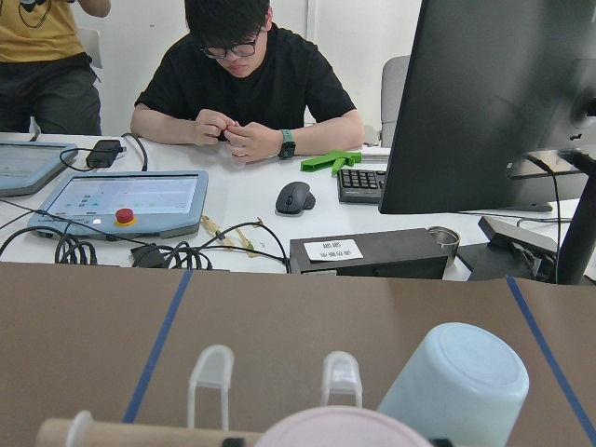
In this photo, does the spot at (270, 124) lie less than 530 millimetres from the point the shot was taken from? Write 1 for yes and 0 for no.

0

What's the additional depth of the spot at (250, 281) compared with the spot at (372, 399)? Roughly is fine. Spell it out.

One hundred thirty-two millimetres.

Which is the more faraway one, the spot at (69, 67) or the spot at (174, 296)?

The spot at (69, 67).

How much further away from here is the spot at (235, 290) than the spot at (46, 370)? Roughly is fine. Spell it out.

One hundred five millimetres.

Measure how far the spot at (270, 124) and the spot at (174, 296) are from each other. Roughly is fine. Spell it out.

Seven hundred ninety-one millimetres.

